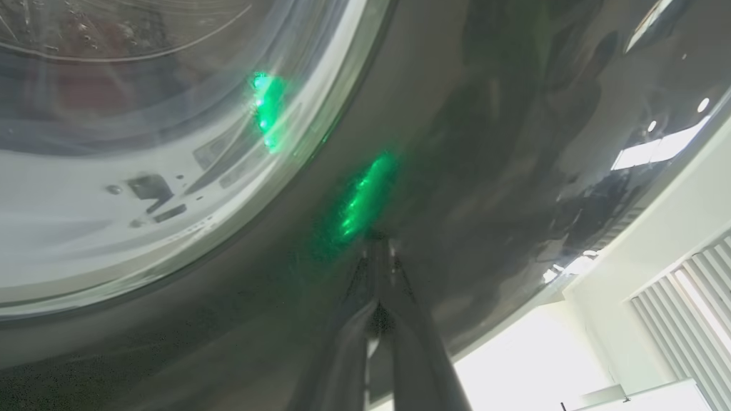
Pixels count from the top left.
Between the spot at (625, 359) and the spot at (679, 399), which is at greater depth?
The farther one is the spot at (625, 359).
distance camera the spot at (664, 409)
Estimated at 1.19 meters.
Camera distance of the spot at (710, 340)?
It's about 1.74 meters away.
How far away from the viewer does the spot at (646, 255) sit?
Looks like 2.13 meters.
